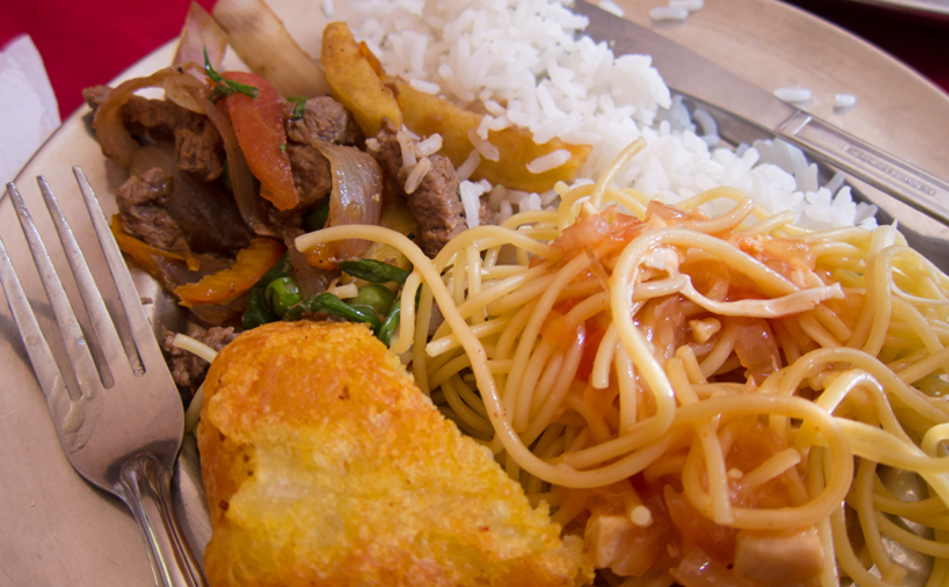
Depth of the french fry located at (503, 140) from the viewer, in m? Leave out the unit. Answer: 0.19
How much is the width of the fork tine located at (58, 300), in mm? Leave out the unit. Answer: 4
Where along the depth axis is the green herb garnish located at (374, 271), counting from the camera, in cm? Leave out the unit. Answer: 16
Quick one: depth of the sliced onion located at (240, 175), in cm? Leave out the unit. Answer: 17
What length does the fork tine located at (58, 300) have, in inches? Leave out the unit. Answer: 2
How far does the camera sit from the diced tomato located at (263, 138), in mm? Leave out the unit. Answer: 167
